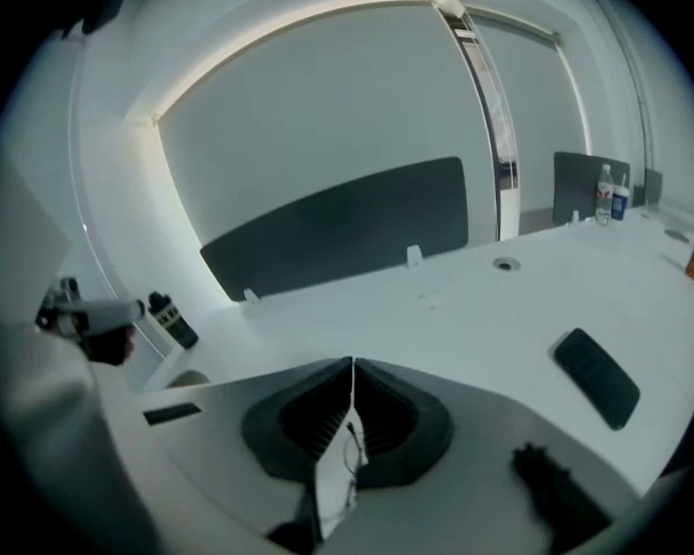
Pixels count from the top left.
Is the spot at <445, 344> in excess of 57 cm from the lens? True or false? false
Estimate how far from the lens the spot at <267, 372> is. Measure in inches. 11.7 in
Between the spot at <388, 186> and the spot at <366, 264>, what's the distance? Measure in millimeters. 209 mm
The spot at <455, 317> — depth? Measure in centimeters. 26.6 cm
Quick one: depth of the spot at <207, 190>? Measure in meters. 0.541 m
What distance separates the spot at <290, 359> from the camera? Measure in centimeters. 31.1 cm
